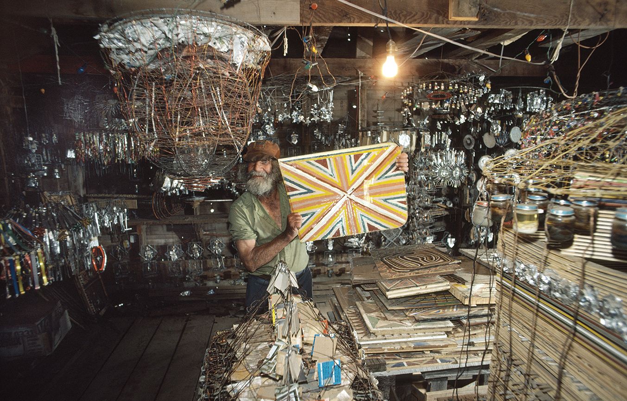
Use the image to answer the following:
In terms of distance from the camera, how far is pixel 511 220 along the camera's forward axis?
63.4 inches

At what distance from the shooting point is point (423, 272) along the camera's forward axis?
2.61 meters

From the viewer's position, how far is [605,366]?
104 centimetres

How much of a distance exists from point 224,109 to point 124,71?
0.68 meters

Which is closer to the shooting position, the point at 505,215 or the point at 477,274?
the point at 505,215

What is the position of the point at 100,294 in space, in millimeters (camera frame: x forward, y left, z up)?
(4938, 3335, -1471)

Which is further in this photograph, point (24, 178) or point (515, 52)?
point (515, 52)

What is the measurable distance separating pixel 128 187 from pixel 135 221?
550 millimetres

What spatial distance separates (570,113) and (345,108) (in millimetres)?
3215

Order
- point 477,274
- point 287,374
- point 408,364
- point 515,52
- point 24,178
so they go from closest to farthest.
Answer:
point 287,374
point 408,364
point 477,274
point 24,178
point 515,52

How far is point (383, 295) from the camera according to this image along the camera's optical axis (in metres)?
2.64

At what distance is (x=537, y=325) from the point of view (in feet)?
4.47

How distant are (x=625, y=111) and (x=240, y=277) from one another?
499cm

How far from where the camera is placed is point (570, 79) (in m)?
5.36

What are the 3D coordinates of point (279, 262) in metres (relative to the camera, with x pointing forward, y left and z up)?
(1.83, 0.20, -0.36)

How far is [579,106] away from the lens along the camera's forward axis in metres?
2.41

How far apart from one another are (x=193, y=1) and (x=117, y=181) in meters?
3.82

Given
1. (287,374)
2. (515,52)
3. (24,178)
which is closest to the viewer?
(287,374)

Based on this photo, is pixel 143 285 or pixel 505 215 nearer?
pixel 505 215

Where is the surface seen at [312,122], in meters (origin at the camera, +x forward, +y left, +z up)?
(5.02, 0.02, 1.24)

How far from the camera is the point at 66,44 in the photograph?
337cm

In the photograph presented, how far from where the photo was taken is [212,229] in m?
5.25

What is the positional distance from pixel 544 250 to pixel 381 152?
1.57m
